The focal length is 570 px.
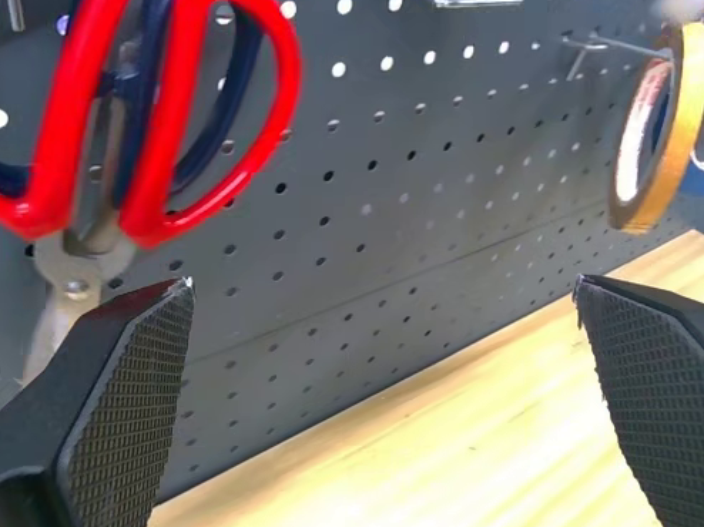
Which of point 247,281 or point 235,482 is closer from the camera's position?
point 247,281

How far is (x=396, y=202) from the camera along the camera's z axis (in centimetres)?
27.8

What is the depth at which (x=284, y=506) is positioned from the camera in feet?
1.02

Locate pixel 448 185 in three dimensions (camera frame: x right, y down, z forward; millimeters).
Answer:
(50, -41, 295)

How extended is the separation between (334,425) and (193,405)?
10.7 cm

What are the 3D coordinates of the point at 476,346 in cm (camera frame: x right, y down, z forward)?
(9.3, 6.2, 42.5)

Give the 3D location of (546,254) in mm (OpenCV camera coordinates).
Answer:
(142, -7, 414)

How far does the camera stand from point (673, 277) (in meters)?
0.52

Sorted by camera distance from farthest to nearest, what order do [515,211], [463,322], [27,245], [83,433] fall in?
[463,322], [515,211], [27,245], [83,433]

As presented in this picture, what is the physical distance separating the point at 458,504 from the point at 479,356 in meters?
0.12

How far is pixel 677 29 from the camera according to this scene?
24.9cm

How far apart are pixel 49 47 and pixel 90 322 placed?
108 millimetres

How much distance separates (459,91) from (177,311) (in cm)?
19.9

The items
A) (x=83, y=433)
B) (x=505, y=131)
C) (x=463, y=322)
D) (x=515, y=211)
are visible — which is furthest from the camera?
(x=463, y=322)

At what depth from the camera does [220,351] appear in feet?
0.88

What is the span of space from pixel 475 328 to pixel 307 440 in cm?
14.8

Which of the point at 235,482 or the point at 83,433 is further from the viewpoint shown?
the point at 235,482

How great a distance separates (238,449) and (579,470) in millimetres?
209

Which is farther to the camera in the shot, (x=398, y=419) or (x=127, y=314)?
(x=398, y=419)

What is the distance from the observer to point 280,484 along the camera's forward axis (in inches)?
12.69

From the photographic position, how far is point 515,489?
1.113ft

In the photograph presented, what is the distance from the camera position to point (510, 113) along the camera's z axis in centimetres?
28.8

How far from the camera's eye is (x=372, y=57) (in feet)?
0.71
